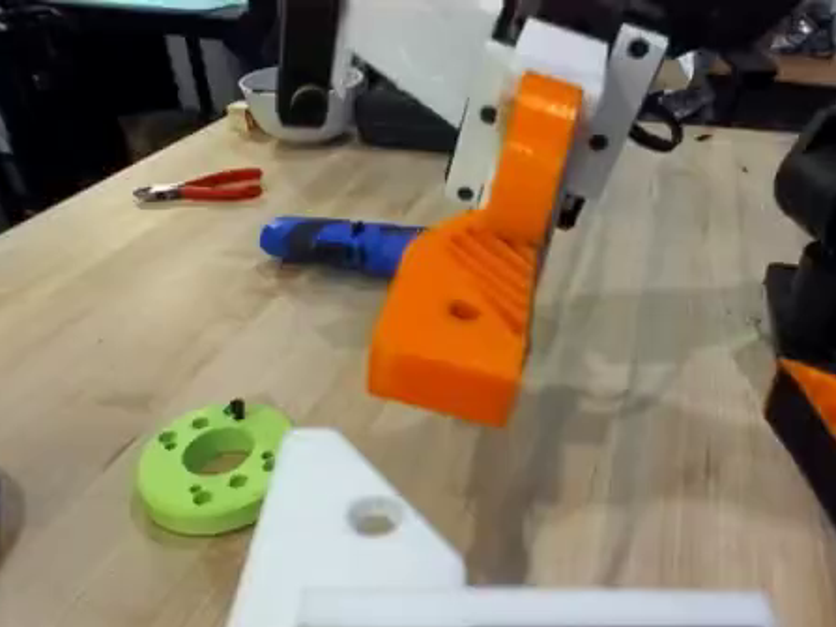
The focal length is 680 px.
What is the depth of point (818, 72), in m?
1.638
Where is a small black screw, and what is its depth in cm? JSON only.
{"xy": [232, 407], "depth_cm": 39.7}
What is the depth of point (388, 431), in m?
0.418
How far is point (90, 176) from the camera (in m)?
2.586
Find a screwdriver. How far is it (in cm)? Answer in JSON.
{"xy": [341, 238], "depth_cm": 56.3}
